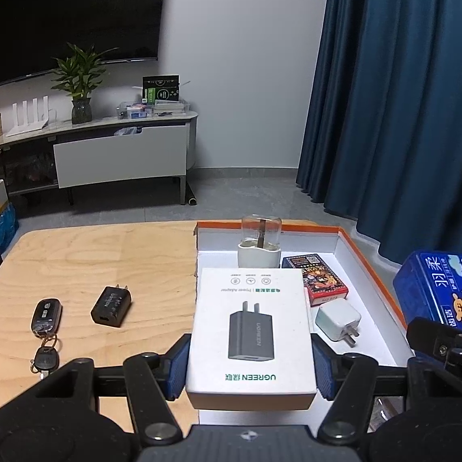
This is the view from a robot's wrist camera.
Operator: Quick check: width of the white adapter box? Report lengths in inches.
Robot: 2.2 in
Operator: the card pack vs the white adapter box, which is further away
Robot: That's the card pack.
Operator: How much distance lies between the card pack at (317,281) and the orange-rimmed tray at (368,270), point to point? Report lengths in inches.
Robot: I'd say 2.9 in.
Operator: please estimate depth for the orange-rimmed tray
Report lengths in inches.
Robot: I'd estimate 15.3 in.
